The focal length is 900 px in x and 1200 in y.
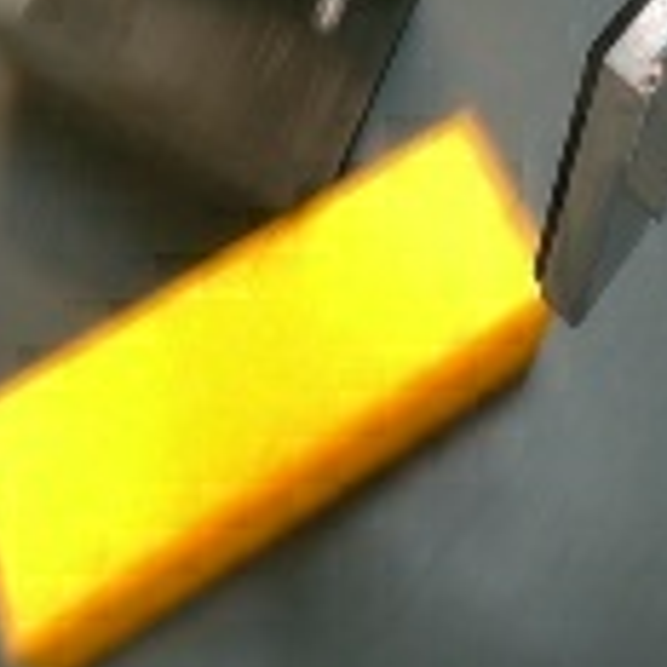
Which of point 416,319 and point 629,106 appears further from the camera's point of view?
point 416,319

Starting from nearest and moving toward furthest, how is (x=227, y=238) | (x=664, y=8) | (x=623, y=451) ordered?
1. (x=664, y=8)
2. (x=623, y=451)
3. (x=227, y=238)

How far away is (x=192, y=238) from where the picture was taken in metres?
0.280

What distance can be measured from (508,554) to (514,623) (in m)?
0.014

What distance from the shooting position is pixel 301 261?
241 millimetres

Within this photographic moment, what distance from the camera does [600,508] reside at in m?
0.252

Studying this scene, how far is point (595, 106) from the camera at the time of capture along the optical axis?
0.377 feet

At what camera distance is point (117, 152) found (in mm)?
290

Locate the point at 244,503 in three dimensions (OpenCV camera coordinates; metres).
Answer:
(-0.022, 0.030, 0.221)

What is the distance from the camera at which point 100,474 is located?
8.68 inches

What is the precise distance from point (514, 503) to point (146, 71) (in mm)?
155

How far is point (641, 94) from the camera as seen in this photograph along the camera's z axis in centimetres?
10.6

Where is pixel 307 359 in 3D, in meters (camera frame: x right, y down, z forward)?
(-0.007, 0.005, 0.231)

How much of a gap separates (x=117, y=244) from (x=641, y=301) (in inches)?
6.34

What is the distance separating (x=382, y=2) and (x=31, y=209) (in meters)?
0.127

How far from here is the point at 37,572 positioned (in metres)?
0.213

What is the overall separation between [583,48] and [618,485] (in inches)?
4.60

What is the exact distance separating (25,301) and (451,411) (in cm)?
13.0

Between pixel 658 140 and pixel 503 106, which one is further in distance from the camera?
pixel 503 106

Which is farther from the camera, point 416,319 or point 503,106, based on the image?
point 503,106

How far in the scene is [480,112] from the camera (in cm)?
29.6

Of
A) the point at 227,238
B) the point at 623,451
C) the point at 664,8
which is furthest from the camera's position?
the point at 227,238

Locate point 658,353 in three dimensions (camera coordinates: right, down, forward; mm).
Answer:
(96, 4, 268)
